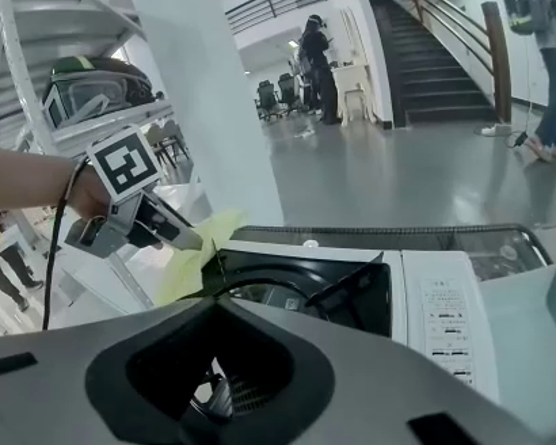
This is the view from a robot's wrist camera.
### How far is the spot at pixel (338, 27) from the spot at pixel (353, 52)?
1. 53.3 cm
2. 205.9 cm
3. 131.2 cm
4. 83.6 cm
1

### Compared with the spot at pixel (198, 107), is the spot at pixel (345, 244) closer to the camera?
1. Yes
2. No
1

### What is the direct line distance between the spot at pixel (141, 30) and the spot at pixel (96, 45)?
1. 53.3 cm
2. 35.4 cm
2

